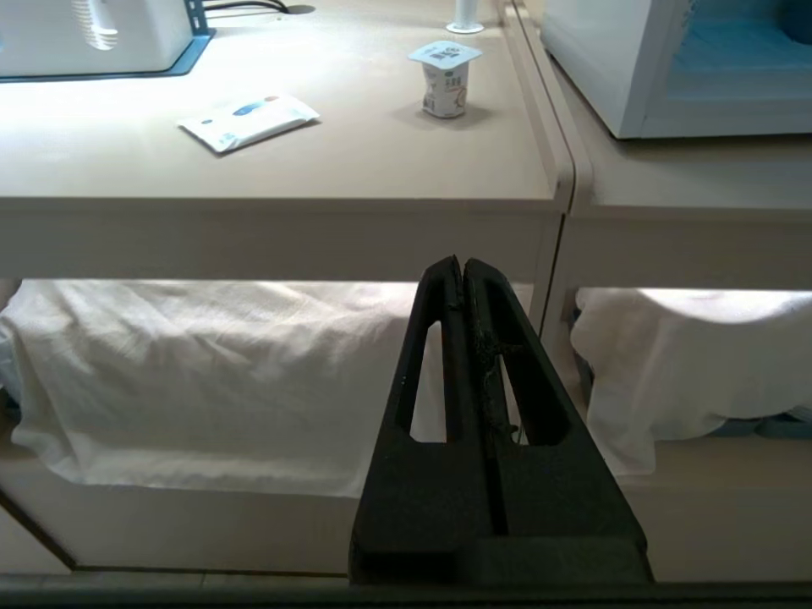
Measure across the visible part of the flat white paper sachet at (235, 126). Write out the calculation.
Physical size ≈ 12.2 cm
Endpoints: (197, 138), (308, 106)
Size in pixels = sqrt((308 - 197)^2 + (138 - 106)^2) = 116 px
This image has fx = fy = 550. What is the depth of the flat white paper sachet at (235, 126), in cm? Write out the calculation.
Depth = focal length * physical size / size in pixels = 550 * 12.2 / 116 = 57.8 cm
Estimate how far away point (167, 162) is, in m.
0.535
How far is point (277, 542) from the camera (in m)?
0.988
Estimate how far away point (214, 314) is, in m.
0.829
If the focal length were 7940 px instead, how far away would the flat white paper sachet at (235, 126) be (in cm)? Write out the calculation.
Depth = focal length * physical size / size in pixels = 7940 * 12.2 / 116 = 835.1 cm
